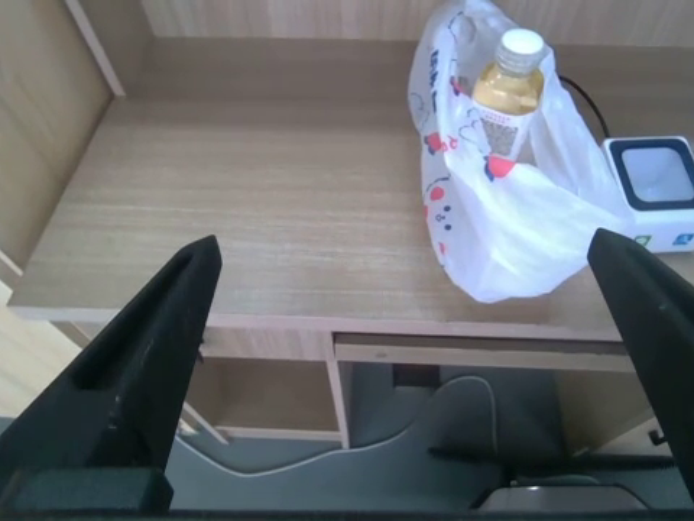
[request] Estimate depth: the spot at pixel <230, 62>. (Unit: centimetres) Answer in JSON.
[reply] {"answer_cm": 67.4}
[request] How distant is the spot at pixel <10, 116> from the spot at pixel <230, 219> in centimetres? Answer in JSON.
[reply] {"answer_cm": 23.4}
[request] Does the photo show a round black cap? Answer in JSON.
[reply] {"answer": false}
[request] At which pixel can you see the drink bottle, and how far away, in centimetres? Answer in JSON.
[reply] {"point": [506, 89], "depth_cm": 41.8}
